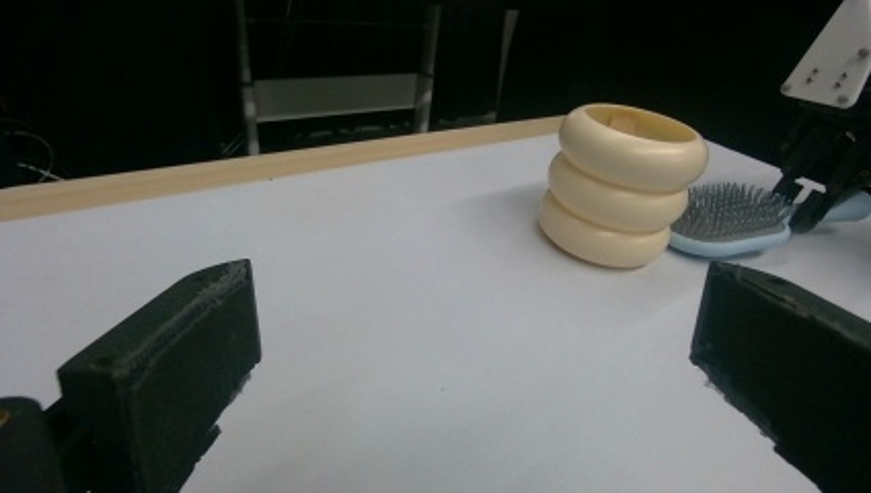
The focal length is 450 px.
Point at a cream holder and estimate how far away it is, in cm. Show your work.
Location: (629, 159)
Edges: (551, 168), (684, 203)
Span in pixels = sqrt((684 - 551)**2 + (203 - 168)**2) = 138 px
True span ~ 9.5 cm
Distance from the camera = focal length * true span / span in pixels = 450 * 9.5 / 138 = 31.0 cm
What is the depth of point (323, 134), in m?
2.118
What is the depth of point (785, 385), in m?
0.071
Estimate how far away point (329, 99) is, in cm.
172.2
